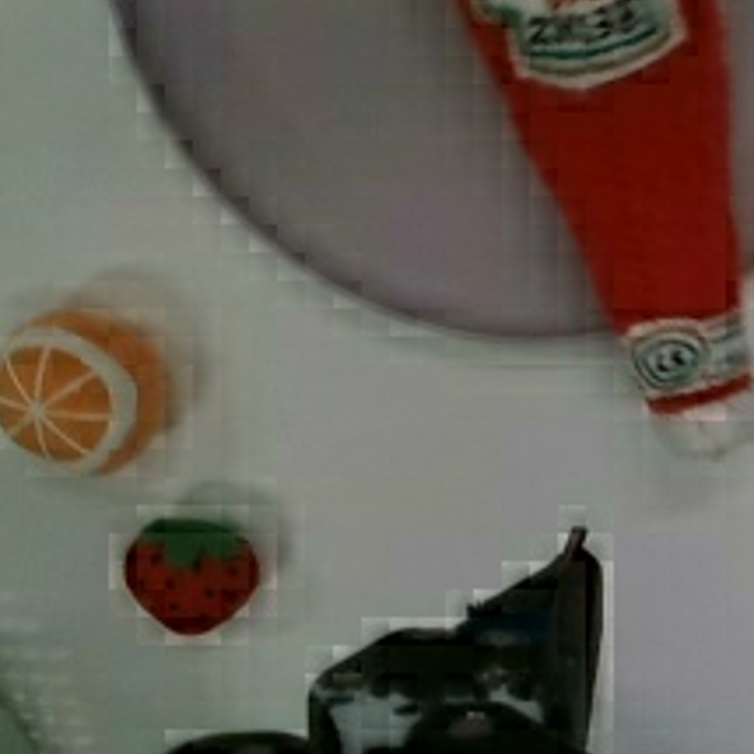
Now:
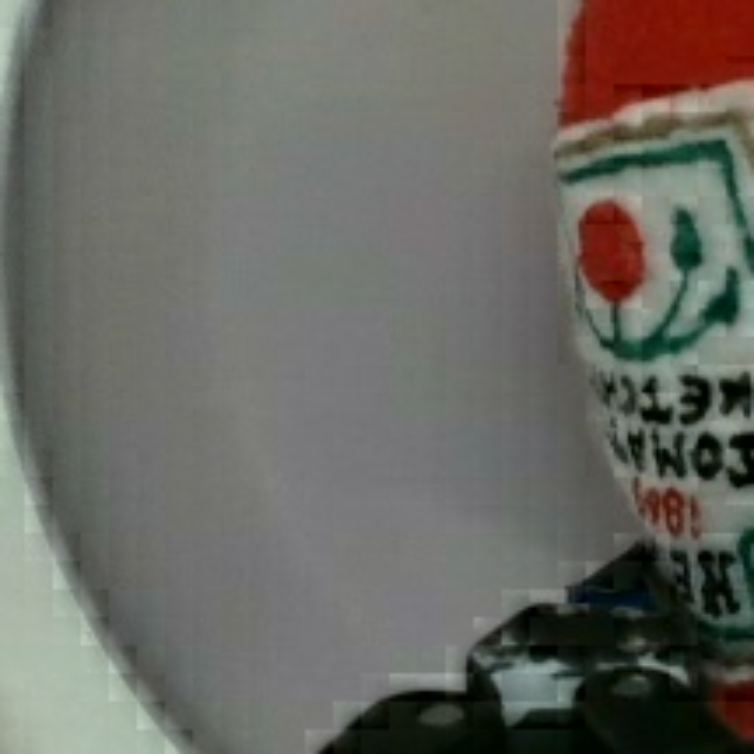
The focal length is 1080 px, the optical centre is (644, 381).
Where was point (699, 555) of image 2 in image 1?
moved
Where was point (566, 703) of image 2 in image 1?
on the gripper
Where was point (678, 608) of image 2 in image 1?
on the gripper
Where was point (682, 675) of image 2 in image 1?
on the gripper
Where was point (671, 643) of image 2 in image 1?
on the gripper
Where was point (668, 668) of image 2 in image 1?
on the gripper
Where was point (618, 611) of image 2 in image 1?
on the gripper
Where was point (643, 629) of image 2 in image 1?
on the gripper
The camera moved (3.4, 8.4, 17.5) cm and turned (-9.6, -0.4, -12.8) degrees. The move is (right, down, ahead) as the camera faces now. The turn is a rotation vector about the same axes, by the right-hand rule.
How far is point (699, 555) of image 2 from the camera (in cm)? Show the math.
In image 1: it moved, so can't triangulate
Estimated depth ≈ 12.9 cm
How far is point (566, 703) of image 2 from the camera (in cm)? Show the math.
In image 1: it moves with the camera, so can't triangulate
Estimated depth ≈ 11.2 cm
